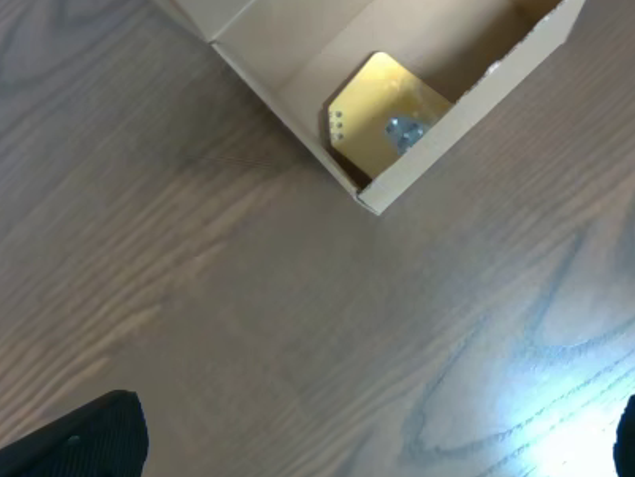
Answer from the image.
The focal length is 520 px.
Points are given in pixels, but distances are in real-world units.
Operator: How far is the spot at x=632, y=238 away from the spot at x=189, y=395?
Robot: 0.357 meters.
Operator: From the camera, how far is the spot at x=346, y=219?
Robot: 0.398 meters.
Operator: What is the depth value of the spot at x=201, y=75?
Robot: 0.437 meters.
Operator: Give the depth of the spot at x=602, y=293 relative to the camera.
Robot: 0.346 meters.
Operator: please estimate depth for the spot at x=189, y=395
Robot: 0.421 meters.
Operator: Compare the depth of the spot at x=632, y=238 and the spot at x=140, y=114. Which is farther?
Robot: The spot at x=140, y=114.
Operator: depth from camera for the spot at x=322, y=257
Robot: 0.401 meters.
